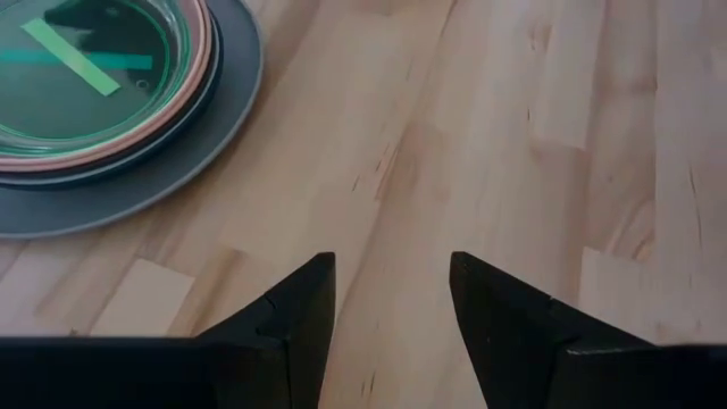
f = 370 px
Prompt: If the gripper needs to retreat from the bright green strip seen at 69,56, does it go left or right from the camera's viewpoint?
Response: Right.

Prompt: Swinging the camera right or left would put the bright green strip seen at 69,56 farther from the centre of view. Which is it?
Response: Right.

